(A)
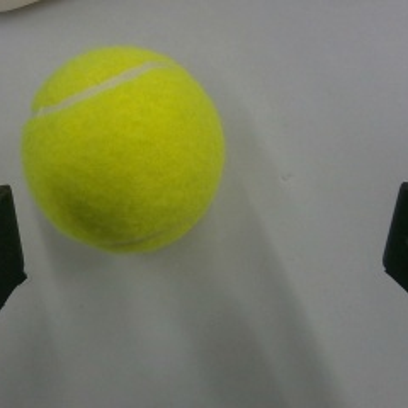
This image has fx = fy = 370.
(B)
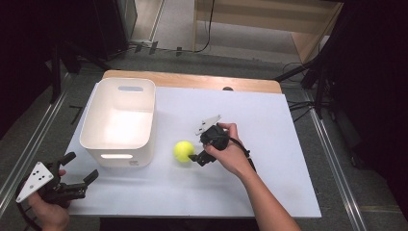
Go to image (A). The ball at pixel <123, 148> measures 58 mm across.
